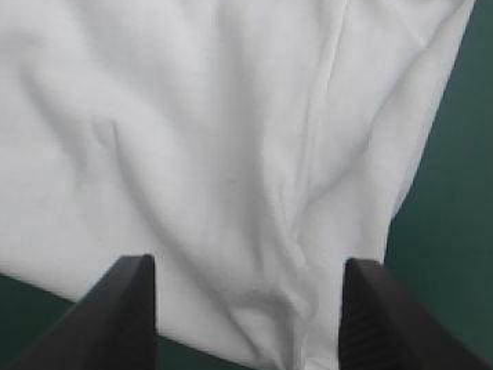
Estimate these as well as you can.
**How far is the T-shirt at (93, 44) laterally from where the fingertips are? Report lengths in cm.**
Left by 6.4 centimeters.

